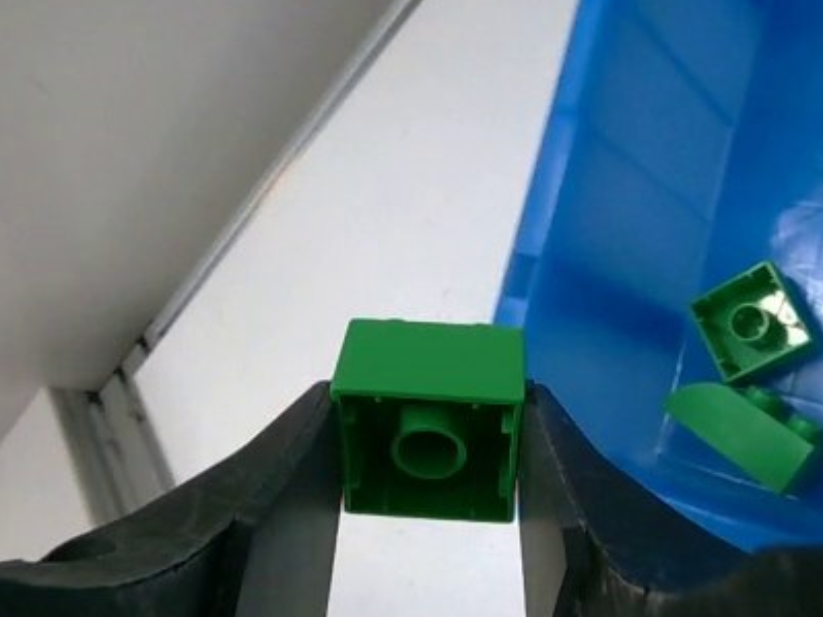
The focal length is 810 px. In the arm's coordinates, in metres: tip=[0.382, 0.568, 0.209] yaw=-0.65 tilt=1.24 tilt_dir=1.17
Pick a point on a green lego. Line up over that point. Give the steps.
Green lego: at (428, 393)
Where the gripper would land: (429, 403)
Error right in the image ≈ 0.011 m
Error up in the image ≈ -0.002 m
Image right, in the arm's axes = (cos(yaw), sin(yaw)) = (cos(-0.65), sin(-0.65)) = (0.796, -0.605)
Image up, in the arm's axes = (-sin(yaw), cos(yaw)) = (0.605, 0.796)
Move = error right × image right + error up × image up = 0.011 × (0.796, -0.605) + (-0.002) × (0.605, 0.796) = (0.008, -0.008) m
Goal = tip + move = (0.382, 0.568) + (0.008, -0.008) = (0.390, 0.560) m
Length of the move = √(0.008² + (-0.008)²) = 0.011 m
Lined up before moving (within 0.02 m)? 0.011 < 0.02, so yes
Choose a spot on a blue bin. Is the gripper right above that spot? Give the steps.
Blue bin: at (706, 151)
Where the gripper would land: (429, 403)
Error right in the image ≈ 0.009 m
Error up in the image ≈ 0.110 m
Image right, in the arm's axes = (cos(yaw), sin(yaw)) = (cos(-0.65), sin(-0.65)) = (0.796, -0.605)
Image up, in the arm's axes = (-sin(yaw), cos(yaw)) = (0.605, 0.796)
Move = error right × image right + error up × image up = 0.009 × (0.796, -0.605) + 0.110 × (0.605, 0.796) = (0.074, 0.082) m
Goal = tip + move = (0.382, 0.568) + (0.074, 0.082) = (0.456, 0.650) m
Length of the move = √(0.074² + 0.082²) = 0.110 m
Lined up (within 0.02 m)? 0.110 ≥ 0.02, so no
